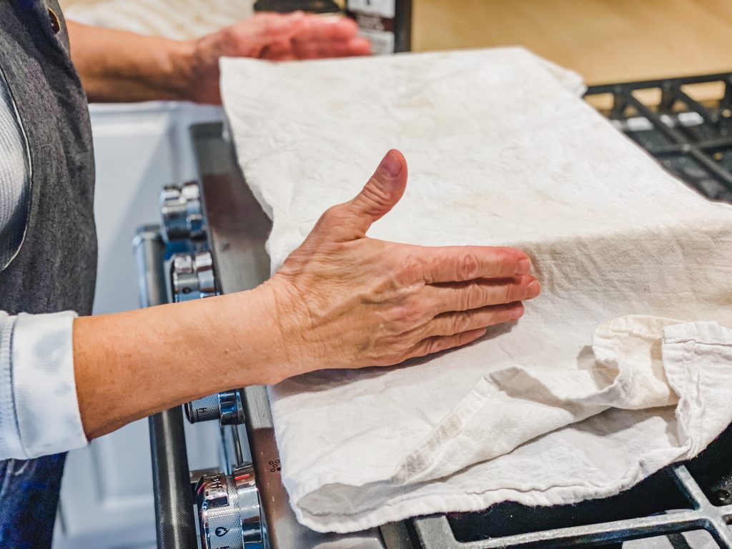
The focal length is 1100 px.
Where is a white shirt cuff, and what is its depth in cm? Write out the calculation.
Position in the image: (46, 384)
Opposite edges: (40, 315), (51, 453)
Span in the image = √((51 - 40)² + (453 - 315)²) = 138 px
Physical span ≈ 9.5 cm
Depth = focal length × physical span / span in the image = 1100 × 9.5 / 138 = 75.7 cm
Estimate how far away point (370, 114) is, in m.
1.056
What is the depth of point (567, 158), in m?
0.947
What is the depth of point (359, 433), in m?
0.745
